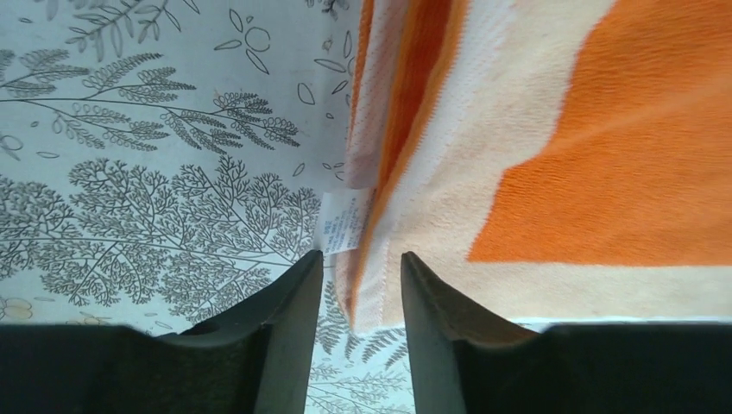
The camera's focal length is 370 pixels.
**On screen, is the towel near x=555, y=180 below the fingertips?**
No.

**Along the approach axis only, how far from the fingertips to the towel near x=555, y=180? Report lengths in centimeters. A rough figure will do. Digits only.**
3

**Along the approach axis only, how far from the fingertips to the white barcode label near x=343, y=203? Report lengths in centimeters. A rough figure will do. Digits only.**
3

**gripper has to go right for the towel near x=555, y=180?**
Yes.

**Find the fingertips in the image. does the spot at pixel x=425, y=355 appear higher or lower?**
Lower.

